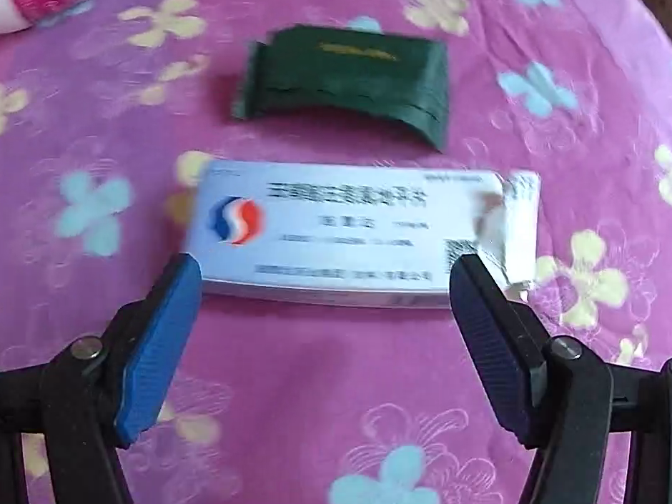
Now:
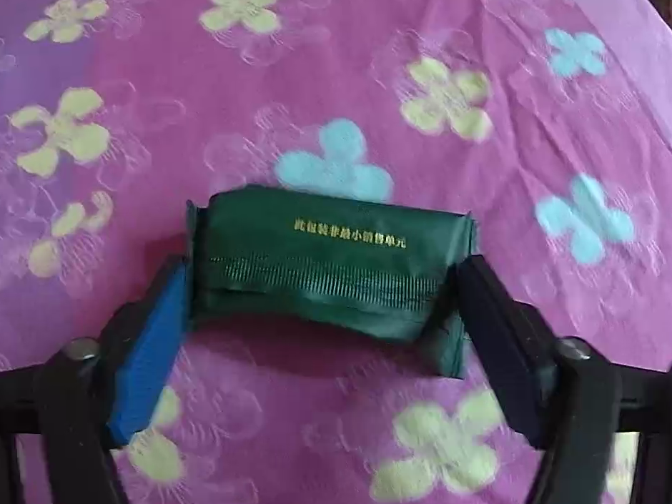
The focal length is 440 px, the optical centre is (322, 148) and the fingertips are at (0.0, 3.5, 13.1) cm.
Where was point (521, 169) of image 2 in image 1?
[488, 54]
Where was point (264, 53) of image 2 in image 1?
out of view
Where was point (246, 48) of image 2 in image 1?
out of view
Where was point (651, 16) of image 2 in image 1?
out of view
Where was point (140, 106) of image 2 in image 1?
[224, 6]
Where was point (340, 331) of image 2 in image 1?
[351, 114]
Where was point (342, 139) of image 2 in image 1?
[365, 27]
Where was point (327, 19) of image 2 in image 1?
out of view
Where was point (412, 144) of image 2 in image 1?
[411, 32]
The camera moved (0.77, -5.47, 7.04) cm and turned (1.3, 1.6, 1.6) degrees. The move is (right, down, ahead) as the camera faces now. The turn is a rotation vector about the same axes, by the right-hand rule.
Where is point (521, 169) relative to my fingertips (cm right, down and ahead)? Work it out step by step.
Same point in image 1: (488, 54)
Lens distortion: too large to triangulate
Depth ≈ 14.8 cm
Right of the camera ≈ 7.2 cm
Down from the camera ≈ 0.8 cm
From the fingertips = (right, down, depth) − fingertips = (7.2, 0.8, 14.8) − (0.0, 3.5, 13.1) = (7.2, -2.7, 1.7) cm
Between the fingers? no
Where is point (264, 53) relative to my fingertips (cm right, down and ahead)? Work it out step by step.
Same point in image 1: out of view, so can't triangulate
Depth ≈ 17.2 cm
Right of the camera = (x − centre x) × depth ÷ focal length = (264 − 322) × 17.2 ÷ 440 = -2.3 cm
Down from the camera = (y − centre y) × depth ÷ focal length = (53 − 148) × 17.2 ÷ 440 = -3.7 cm
From the fingertips = (right, down, depth) − fingertips = (-2.3, -3.7, 17.2) − (0.0, 3.5, 13.1) = (-2.3, -7.2, 4.1) cm
Between the fingers? no
